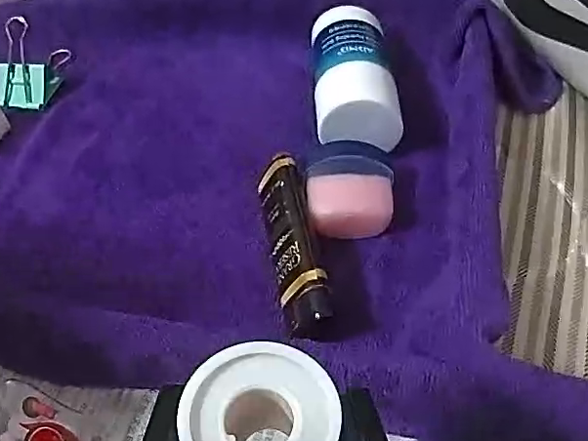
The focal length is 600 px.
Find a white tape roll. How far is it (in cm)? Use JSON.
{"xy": [261, 409], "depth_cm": 10.6}
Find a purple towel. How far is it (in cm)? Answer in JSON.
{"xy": [104, 251], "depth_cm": 25.3}
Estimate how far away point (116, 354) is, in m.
0.199
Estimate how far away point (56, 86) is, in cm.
32.6
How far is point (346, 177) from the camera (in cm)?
23.0
